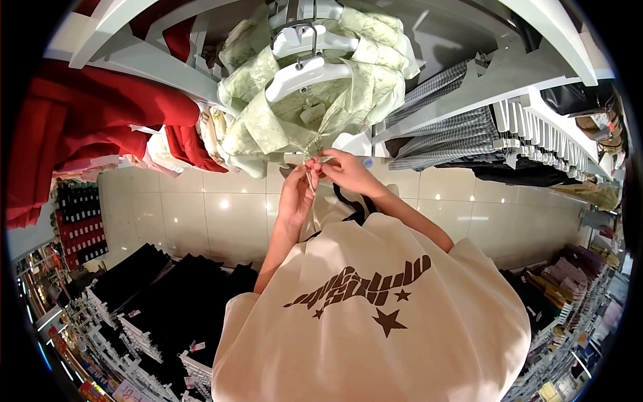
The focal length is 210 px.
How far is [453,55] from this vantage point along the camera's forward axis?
1.815ft

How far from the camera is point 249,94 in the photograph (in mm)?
352

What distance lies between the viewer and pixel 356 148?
4.402ft

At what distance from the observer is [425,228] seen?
419 mm

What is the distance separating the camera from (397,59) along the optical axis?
0.32 meters

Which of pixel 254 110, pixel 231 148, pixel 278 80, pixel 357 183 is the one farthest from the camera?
pixel 357 183

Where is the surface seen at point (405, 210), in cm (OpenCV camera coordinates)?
(17.2, 1.3, 42.6)

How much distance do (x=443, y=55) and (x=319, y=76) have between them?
71.3 centimetres

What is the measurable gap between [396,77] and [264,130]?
0.893 ft

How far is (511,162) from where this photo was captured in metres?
0.46

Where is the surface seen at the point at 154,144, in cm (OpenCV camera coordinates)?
(-67.8, -24.0, 58.1)

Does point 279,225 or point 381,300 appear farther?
point 279,225

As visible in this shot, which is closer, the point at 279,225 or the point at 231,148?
the point at 231,148

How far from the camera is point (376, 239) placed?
0.35 metres

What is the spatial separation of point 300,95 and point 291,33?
0.23 m

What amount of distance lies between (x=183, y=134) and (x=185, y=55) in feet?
1.13

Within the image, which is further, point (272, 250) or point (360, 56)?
point (272, 250)

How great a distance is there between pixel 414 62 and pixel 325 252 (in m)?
0.49

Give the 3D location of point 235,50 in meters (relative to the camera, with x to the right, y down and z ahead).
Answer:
(-0.187, -0.319, 0.308)

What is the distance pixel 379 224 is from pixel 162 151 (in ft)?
2.71

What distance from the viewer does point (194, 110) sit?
294 mm

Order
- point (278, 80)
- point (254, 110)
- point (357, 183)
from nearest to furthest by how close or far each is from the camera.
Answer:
point (278, 80) < point (254, 110) < point (357, 183)

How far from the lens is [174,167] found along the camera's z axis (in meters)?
0.72
